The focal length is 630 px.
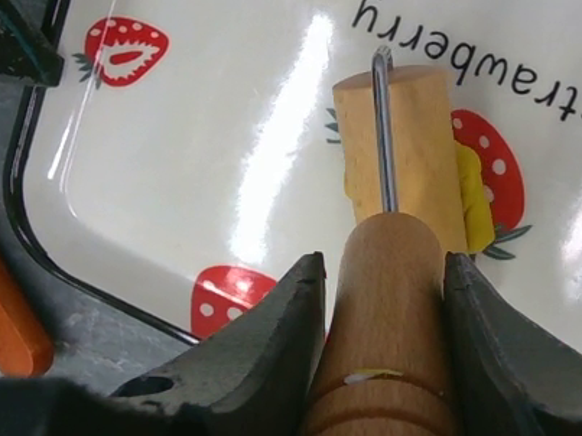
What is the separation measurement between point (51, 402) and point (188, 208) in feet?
0.835

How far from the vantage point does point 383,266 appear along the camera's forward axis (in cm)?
13.3

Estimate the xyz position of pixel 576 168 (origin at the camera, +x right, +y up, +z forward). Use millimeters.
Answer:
(114, 20, 235)

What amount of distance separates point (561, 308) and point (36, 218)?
242 mm

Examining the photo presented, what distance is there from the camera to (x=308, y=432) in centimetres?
9.9

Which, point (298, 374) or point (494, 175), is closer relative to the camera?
point (298, 374)

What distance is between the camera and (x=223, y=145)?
0.282 meters

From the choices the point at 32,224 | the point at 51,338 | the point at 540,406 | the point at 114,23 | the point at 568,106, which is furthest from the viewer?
the point at 51,338

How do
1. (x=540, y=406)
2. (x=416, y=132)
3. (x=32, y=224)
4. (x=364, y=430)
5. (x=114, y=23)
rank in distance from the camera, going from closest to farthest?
(x=540, y=406) < (x=364, y=430) < (x=416, y=132) < (x=114, y=23) < (x=32, y=224)

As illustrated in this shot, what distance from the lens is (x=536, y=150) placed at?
0.782 ft

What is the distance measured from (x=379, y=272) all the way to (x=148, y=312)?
202 millimetres

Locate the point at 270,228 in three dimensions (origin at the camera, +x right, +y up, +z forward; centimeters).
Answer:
(-0.8, -0.5, 28.3)

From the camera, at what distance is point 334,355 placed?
0.112 m

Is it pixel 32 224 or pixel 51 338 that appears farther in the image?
pixel 51 338

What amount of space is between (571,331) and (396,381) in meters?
0.180

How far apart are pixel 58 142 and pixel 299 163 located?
0.115 m

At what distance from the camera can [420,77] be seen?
0.205 m

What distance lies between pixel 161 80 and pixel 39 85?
0.163ft

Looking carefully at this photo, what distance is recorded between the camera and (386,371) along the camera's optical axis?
4.05 inches

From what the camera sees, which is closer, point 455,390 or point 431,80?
point 455,390

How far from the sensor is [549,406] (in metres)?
0.060

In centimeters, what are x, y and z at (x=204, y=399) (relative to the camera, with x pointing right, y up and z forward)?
(-0.9, -2.0, 7.2)

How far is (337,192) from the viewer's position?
26.9 cm
